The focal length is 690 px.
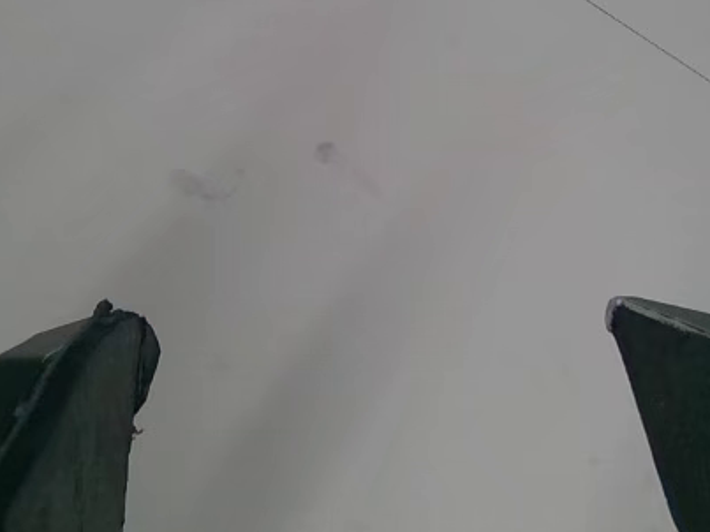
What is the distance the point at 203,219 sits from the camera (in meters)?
0.244

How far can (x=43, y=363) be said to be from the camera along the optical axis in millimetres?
70

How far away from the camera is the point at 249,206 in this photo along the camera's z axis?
25.2 centimetres

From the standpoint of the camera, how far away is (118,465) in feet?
0.281

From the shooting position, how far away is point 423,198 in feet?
0.905

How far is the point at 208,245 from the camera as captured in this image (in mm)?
240

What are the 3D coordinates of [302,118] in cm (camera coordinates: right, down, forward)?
(-2.2, -5.9, 27.5)

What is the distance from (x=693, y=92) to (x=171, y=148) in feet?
0.878

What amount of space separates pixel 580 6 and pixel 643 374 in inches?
12.47

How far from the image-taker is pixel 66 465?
6.6 cm

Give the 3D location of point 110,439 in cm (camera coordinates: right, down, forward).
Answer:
(-3.0, 2.1, 8.1)

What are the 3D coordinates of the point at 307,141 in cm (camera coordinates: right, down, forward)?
(-1.9, -4.9, 27.1)

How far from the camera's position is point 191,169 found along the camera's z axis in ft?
0.823

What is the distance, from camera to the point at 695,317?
0.290 feet
